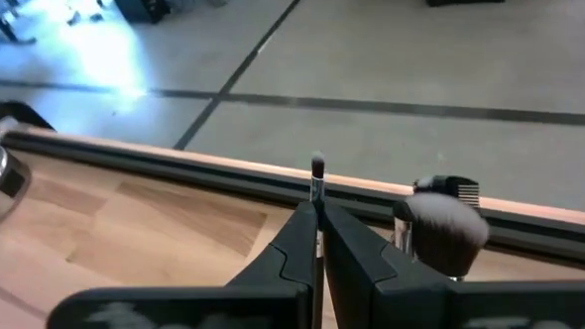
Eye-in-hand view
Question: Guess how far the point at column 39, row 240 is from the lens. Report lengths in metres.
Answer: 0.30m

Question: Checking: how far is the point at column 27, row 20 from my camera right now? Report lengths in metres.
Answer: 3.93m

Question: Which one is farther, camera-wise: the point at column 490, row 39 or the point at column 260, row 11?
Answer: the point at column 260, row 11

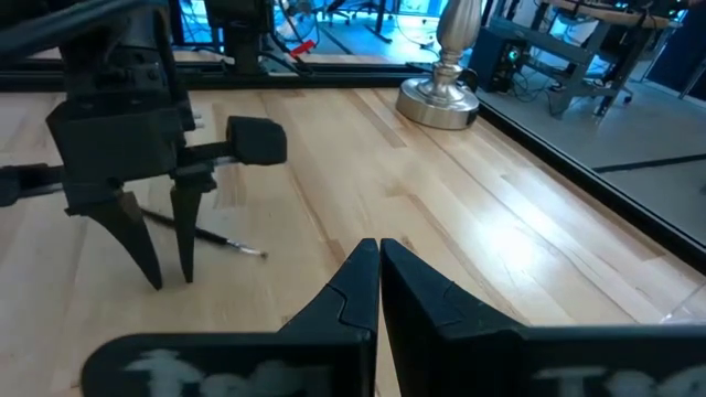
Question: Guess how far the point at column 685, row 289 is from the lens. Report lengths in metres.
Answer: 0.33m

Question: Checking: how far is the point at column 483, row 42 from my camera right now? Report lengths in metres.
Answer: 3.31m

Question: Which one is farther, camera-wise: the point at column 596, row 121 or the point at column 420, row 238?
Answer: the point at column 596, row 121

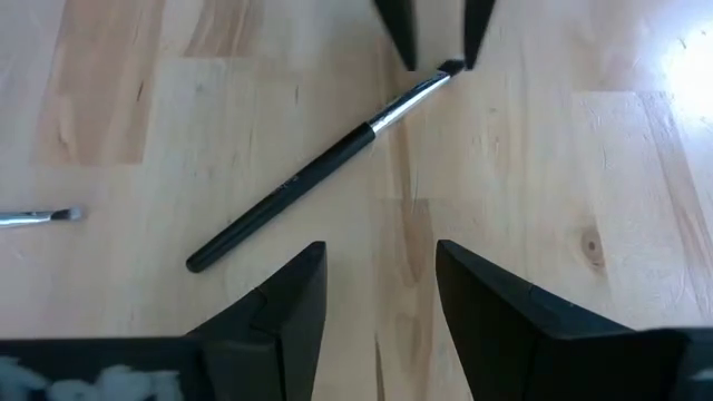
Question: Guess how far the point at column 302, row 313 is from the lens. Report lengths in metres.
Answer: 0.07m

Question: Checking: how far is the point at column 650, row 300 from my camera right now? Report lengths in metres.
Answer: 0.13m

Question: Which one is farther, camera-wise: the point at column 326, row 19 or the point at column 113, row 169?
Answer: the point at column 326, row 19

